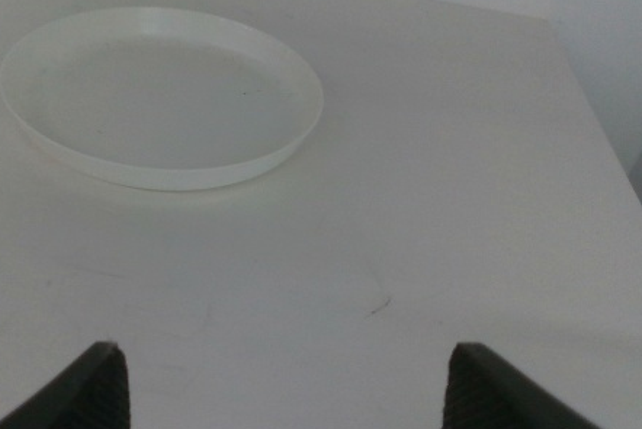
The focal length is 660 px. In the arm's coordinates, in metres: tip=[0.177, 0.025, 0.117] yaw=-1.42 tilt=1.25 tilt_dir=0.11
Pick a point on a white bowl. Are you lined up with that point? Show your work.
White bowl: at (160, 92)
Going straight down, the gripper lands: below the picture
Offset right in the picture ~ -0.057 m
Offset up in the picture ~ 0.292 m
Picture right, in the arm's axes = (cos(yaw), sin(yaw)) = (cos(-1.42), sin(-1.42)) = (0.150, -0.989)
Picture up, in the arm's axes = (-sin(yaw), cos(yaw)) = (0.989, 0.150)
Move = offset right * picture right + offset up * picture up = -0.057 * (0.150, -0.989) + 0.292 * (0.989, 0.150) = (0.280, 0.100) m
Goal = tip + move = (0.177, 0.025) + (0.280, 0.100) = (0.457, 0.125) m
Distance to move = sqrt(0.280**2 + 0.100**2) = 0.297 m
Lined up (within 0.02 m)? 0.297 >= 0.02, so no
